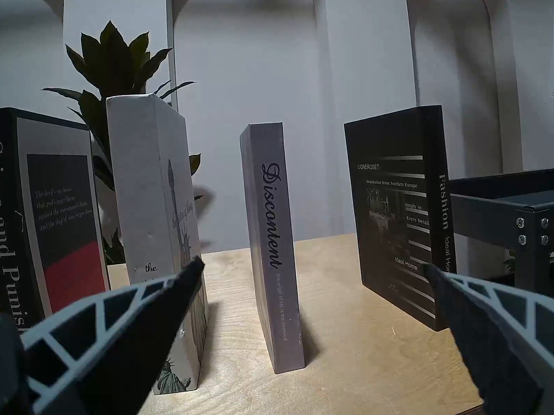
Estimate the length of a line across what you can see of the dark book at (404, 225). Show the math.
Physical span ≈ 24.7 cm
Endpoints: (392, 113), (415, 317)
Span in the image = √((415 - 392)² + (317 - 113)²) = 205 px
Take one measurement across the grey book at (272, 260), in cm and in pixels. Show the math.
Physical span ≈ 23.8 cm
Endpoints: (260, 124), (283, 371)
Span in the image = √((283 - 260)² + (371 - 124)²) = 248 px
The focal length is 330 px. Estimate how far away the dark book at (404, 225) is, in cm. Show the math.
Depth = focal length · physical span / span in the image = 330 · 24.7 / 205 = 39.8 cm
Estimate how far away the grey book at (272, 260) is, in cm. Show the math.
Depth = focal length · physical span / span in the image = 330 · 23.8 / 248 = 31.7 cm
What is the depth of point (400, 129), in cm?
37.1
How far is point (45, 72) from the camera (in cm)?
149.7
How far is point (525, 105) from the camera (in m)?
2.093
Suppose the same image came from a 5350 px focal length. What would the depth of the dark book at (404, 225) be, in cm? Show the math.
Depth = focal length · physical span / span in the image = 5350 · 24.7 / 205 = 644.6 cm
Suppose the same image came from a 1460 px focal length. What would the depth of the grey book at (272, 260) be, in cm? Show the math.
Depth = focal length · physical span / span in the image = 1460 · 23.8 / 248 = 140.1 cm
